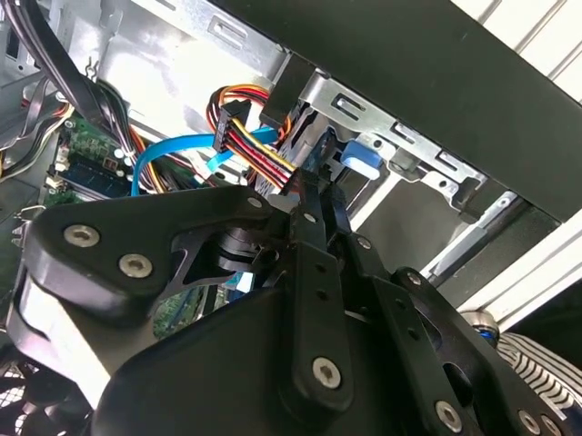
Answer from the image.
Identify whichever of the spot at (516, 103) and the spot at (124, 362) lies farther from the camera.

the spot at (516, 103)

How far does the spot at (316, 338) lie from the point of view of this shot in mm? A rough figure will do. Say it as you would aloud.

sixty-nine millimetres

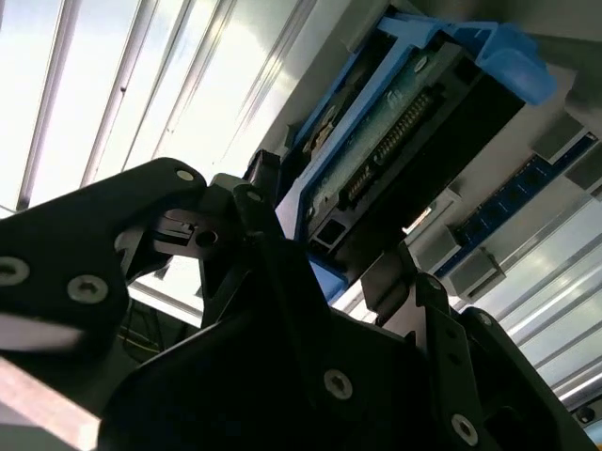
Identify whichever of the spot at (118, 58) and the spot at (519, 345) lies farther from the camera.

the spot at (519, 345)

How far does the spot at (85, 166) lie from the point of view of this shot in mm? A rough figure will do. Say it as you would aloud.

two hundred seventy-nine millimetres

